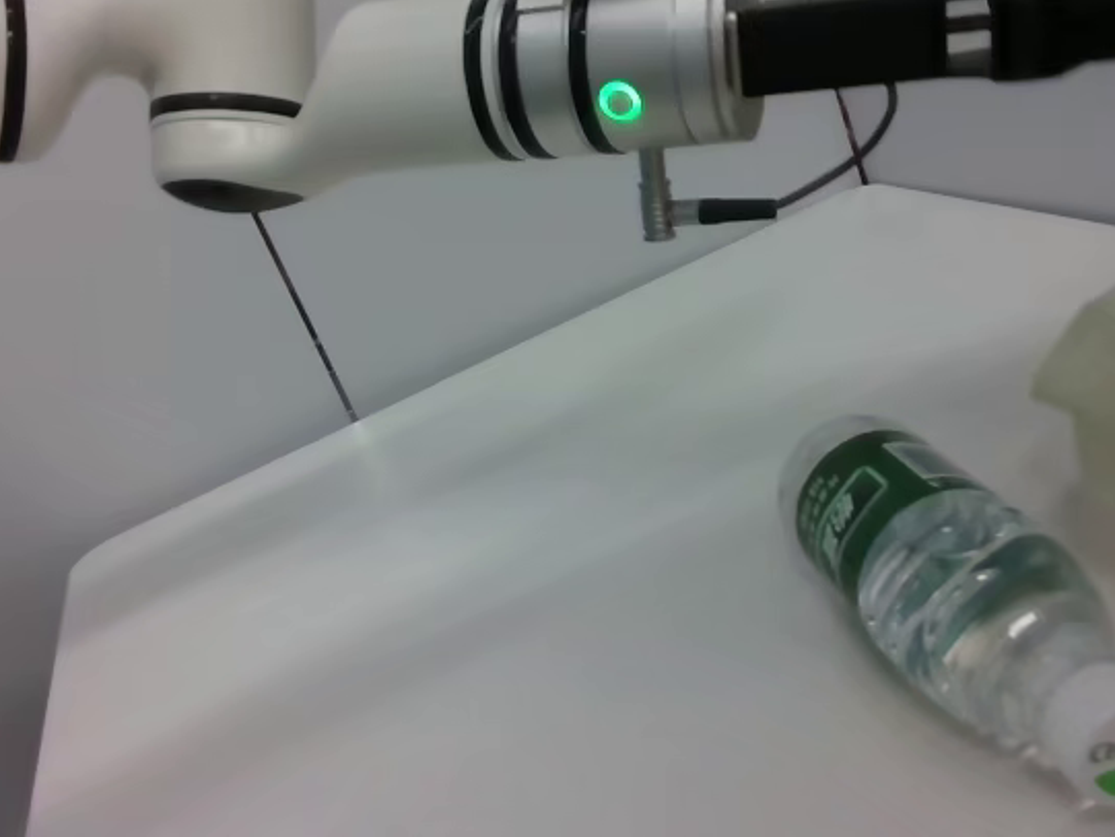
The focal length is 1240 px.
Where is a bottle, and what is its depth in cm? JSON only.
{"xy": [971, 600], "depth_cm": 34.8}
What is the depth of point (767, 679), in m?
0.429
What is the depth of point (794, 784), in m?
0.380
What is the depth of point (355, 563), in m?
0.633
